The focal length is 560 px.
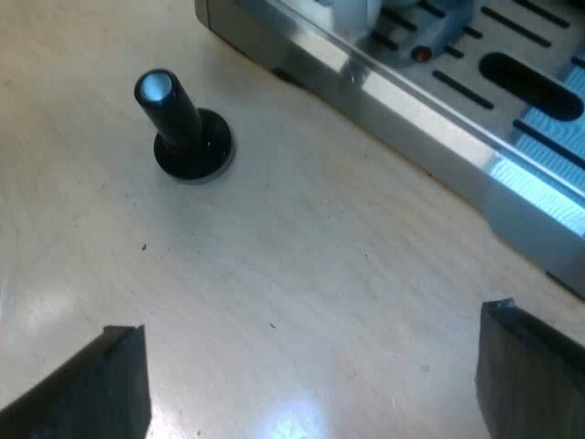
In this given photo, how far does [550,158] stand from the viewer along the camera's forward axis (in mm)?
264

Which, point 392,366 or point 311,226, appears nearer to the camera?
point 392,366

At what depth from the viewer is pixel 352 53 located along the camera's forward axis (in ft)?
0.998

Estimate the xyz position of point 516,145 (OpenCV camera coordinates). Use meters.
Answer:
(0.104, -0.040, 0.270)

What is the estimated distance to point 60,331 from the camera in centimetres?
32.9

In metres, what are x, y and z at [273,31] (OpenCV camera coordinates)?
(-0.016, -0.114, 0.324)

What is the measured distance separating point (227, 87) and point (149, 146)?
0.065 m

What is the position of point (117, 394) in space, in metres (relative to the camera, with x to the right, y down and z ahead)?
(-0.031, 0.028, 0.095)

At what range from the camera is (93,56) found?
1.306 feet

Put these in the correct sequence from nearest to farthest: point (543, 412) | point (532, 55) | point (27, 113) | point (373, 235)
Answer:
point (543, 412)
point (532, 55)
point (373, 235)
point (27, 113)

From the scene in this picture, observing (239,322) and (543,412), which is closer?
(543,412)

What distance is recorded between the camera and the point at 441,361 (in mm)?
292

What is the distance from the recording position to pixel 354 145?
0.344 meters

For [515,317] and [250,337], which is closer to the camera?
[515,317]

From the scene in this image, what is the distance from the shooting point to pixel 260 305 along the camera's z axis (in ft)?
1.040

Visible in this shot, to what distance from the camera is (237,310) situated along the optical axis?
318 mm

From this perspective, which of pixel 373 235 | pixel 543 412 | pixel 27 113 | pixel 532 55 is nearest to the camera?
pixel 543 412

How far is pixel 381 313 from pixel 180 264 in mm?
122

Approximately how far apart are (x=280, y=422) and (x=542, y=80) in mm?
220

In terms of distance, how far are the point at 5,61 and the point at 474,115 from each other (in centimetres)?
33.4

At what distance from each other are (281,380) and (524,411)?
221 millimetres

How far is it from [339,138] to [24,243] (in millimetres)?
208

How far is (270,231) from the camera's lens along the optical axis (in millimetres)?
332
